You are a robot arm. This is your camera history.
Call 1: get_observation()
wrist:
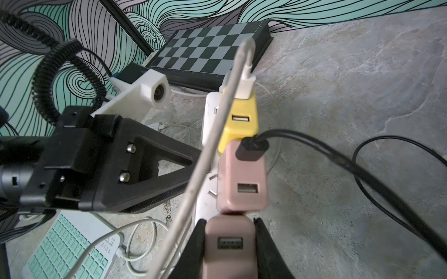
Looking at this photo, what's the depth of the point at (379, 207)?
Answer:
Roughly 6.4 inches.
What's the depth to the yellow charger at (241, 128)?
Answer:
Roughly 3.5 inches.
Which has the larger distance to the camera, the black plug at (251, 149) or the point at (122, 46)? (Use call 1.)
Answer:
The point at (122, 46).
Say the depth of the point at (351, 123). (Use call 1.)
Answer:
Roughly 8.4 inches.
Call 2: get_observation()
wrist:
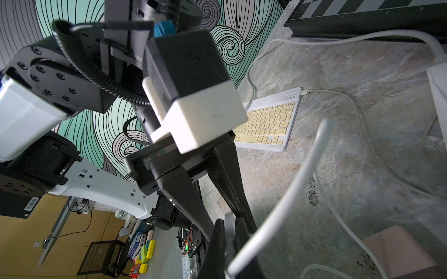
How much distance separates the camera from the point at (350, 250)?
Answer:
Roughly 7.3 inches.
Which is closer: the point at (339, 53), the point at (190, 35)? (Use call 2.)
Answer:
The point at (190, 35).
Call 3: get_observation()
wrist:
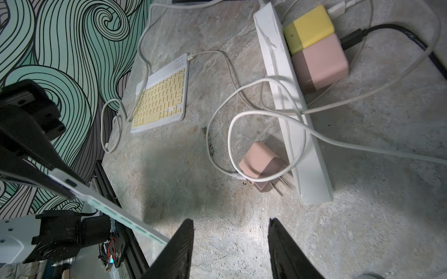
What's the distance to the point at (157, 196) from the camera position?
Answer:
Roughly 13.1 inches.
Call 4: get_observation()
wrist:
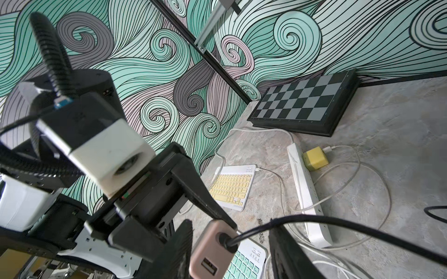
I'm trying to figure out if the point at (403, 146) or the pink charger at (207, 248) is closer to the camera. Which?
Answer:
The pink charger at (207, 248).
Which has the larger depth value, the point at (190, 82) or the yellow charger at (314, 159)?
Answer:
The point at (190, 82).
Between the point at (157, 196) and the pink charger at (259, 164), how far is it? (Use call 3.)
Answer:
Roughly 10.0 inches.
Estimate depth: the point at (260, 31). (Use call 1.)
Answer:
Roughly 13.3 inches.
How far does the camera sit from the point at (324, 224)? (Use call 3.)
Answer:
Roughly 6.2 inches.
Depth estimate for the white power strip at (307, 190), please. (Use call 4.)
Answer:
Roughly 12.4 inches.
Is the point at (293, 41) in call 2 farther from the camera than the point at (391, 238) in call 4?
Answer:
Yes.
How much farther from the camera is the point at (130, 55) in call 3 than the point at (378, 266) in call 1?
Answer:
17.7 inches.
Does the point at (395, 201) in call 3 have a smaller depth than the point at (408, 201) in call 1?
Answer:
Yes.
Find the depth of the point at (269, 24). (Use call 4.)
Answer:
Roughly 18.7 inches.
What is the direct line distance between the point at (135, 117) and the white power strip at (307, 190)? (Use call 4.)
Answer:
Roughly 28.7 inches.
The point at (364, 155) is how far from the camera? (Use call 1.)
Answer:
Roughly 7.5 inches.
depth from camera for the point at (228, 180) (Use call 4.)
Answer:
Roughly 24.0 inches.
